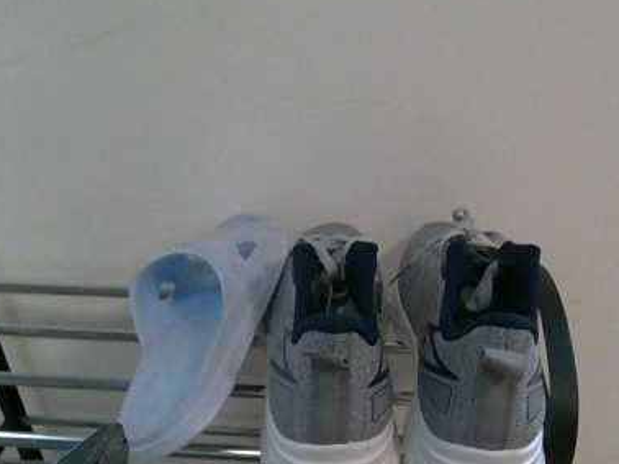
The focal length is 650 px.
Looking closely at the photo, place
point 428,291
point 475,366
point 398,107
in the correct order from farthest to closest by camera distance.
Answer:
point 398,107 > point 428,291 > point 475,366

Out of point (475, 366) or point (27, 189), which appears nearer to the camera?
point (475, 366)

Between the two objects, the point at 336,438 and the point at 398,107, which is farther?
the point at 398,107

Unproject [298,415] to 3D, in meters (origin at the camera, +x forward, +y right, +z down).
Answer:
(0.352, -0.006, 0.101)

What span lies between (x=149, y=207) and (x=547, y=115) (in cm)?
33.0

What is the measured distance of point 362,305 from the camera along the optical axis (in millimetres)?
377

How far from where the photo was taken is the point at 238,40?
497mm

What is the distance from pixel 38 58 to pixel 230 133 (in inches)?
5.97

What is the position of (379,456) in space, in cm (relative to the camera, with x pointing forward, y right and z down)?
(35.8, 3.9, 12.7)

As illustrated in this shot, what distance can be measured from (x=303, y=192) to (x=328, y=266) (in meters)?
0.154

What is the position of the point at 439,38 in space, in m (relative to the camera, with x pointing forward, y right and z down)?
(0.482, 0.095, -0.139)

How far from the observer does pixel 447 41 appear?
0.483 metres

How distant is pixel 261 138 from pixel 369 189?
0.312 ft

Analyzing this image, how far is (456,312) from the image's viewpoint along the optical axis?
1.177 feet

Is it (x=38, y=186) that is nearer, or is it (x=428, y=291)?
(x=428, y=291)

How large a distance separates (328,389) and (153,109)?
0.285 meters

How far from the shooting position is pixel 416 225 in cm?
54.6

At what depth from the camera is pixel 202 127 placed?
0.529 meters

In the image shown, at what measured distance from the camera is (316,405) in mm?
349

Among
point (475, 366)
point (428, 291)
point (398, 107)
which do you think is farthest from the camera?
point (398, 107)

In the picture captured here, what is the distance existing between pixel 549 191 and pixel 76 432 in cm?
53.4

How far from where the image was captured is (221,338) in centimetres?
38.5

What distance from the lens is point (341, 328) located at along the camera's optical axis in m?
0.356
